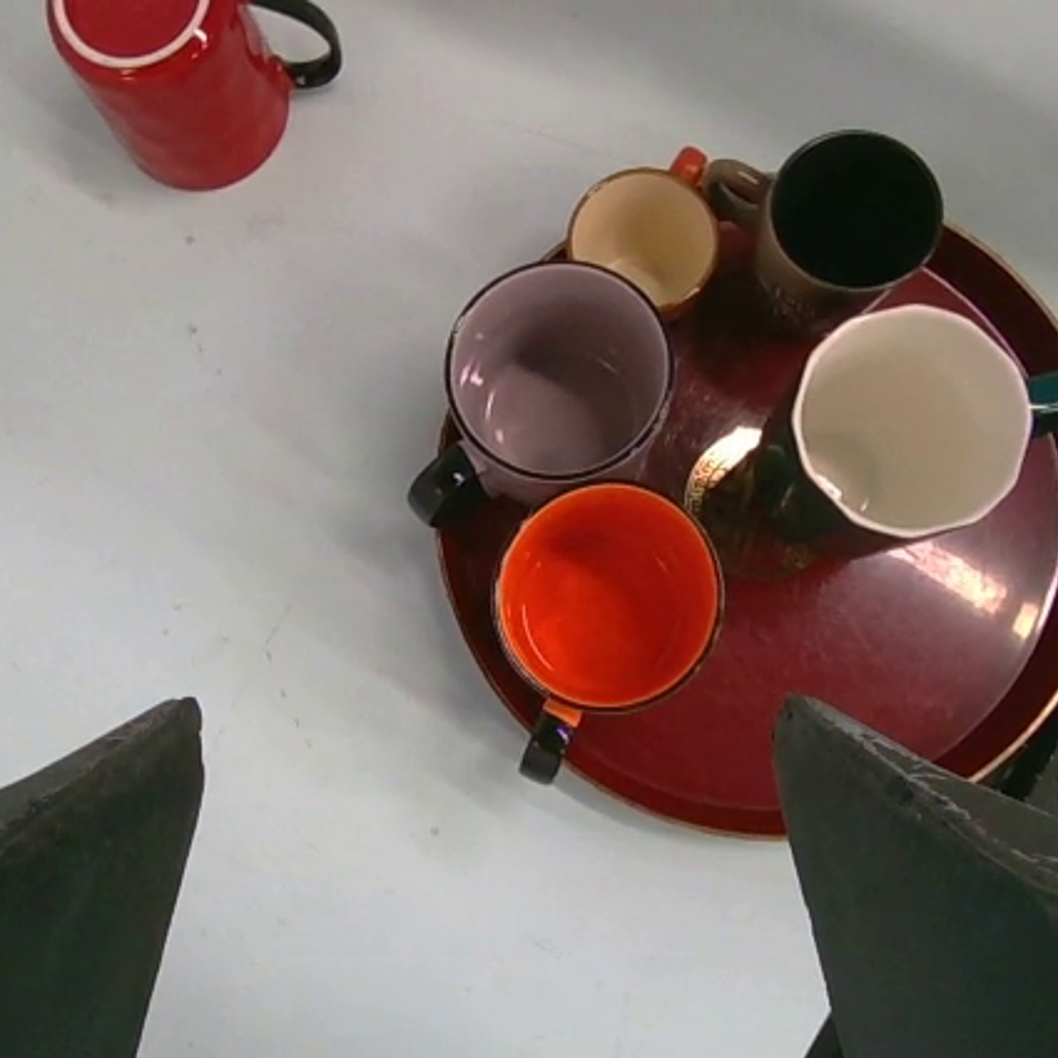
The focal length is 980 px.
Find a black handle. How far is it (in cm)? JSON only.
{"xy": [444, 491], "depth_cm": 39.0}
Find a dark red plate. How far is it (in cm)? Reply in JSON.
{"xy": [947, 641], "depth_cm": 44.4}
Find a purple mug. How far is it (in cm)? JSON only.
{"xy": [558, 359], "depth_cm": 45.5}
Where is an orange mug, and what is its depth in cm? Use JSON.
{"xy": [608, 578], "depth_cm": 44.9}
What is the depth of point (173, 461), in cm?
47.7
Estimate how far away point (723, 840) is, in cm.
44.6
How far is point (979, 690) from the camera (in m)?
0.44
